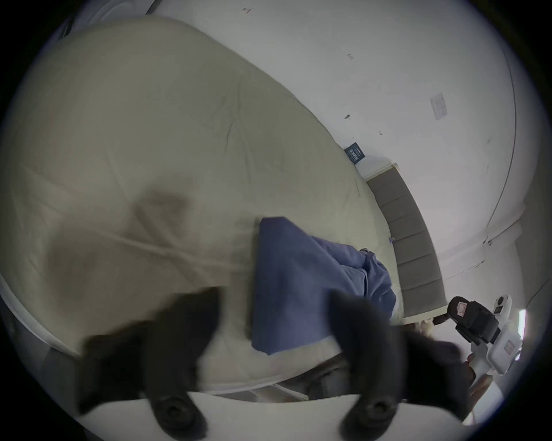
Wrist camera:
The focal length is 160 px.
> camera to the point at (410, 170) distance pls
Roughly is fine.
roughly 119 centimeters
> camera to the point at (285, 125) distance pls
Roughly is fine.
roughly 39 centimeters
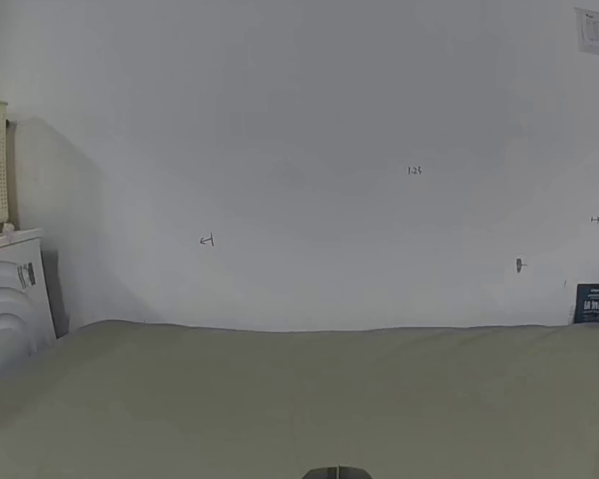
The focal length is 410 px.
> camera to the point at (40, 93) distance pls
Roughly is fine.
roughly 133 centimeters
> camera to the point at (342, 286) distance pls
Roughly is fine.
roughly 125 centimeters
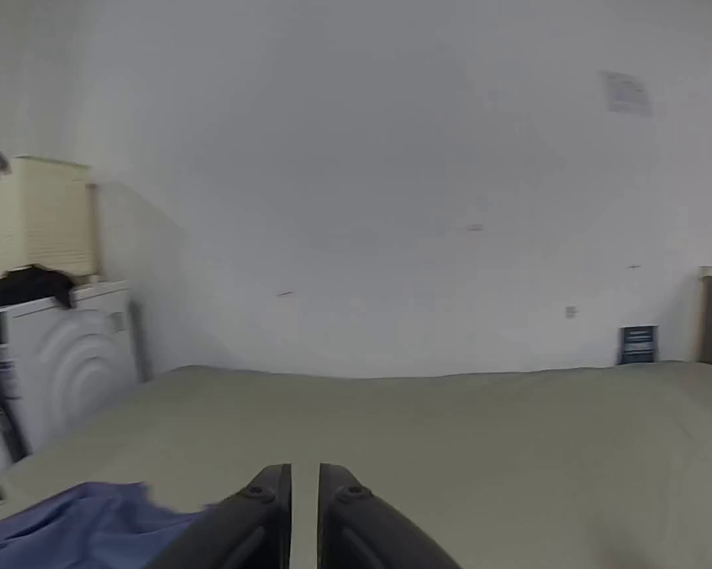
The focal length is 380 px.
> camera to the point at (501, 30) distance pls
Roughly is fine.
roughly 108 centimeters
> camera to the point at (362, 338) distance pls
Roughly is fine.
roughly 124 centimeters
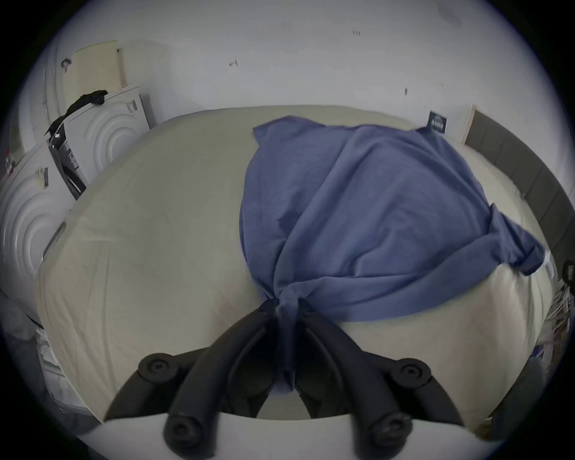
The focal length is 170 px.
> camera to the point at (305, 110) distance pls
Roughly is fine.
roughly 57 centimeters
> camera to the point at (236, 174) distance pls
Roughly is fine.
roughly 24 centimeters
